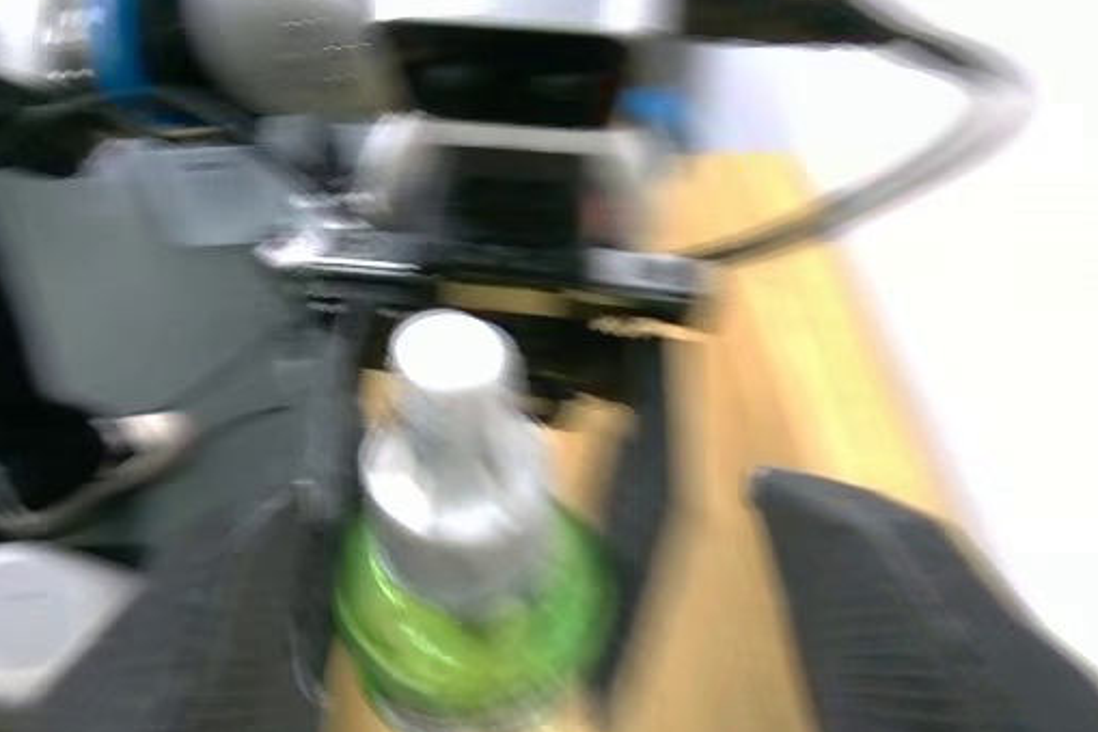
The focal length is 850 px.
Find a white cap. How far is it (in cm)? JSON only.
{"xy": [454, 469], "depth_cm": 11.3}
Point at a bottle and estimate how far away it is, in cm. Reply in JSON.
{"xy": [473, 588], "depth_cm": 12.2}
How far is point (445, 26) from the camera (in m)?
0.132
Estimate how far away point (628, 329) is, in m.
0.176
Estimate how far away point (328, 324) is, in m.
0.193
